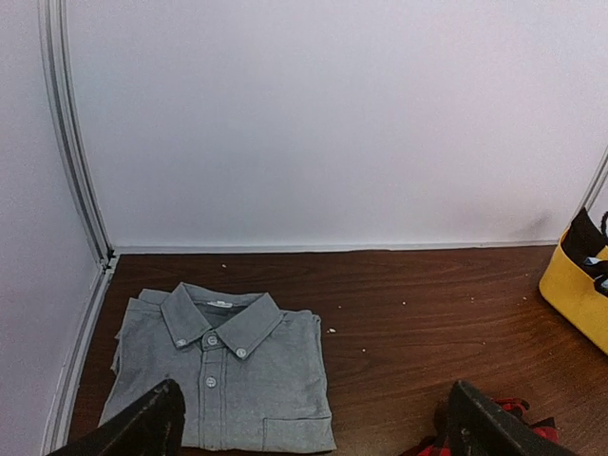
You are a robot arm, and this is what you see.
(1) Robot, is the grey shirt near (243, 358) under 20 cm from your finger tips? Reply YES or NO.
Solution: NO
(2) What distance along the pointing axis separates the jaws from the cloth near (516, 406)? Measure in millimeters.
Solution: 135 mm
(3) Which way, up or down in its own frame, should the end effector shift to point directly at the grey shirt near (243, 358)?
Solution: down
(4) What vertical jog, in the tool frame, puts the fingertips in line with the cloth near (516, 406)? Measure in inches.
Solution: 9.4 in down
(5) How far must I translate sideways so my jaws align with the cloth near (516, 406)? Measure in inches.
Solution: 10.2 in right
